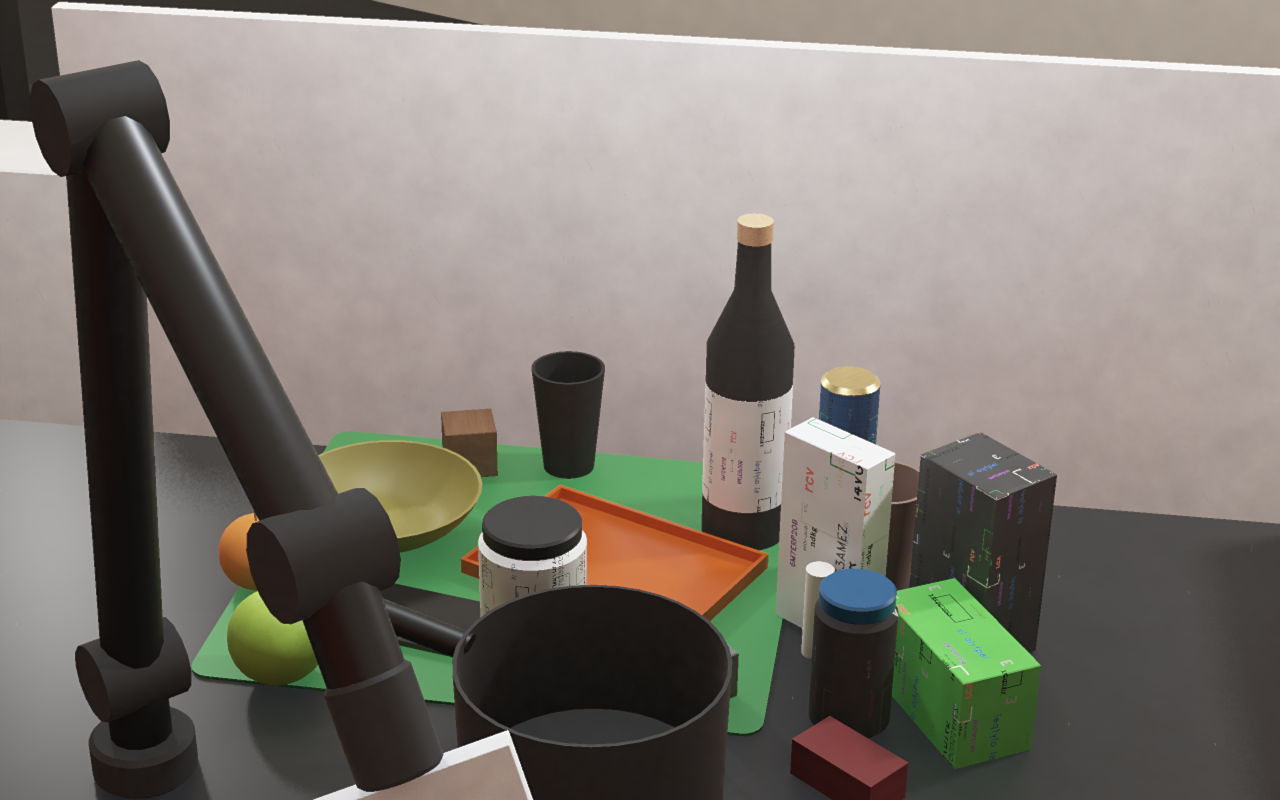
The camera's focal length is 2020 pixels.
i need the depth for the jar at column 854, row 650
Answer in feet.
4.9 ft

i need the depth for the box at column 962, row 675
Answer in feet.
4.9 ft

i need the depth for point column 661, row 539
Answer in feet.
5.9 ft

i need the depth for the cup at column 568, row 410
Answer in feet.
6.1 ft

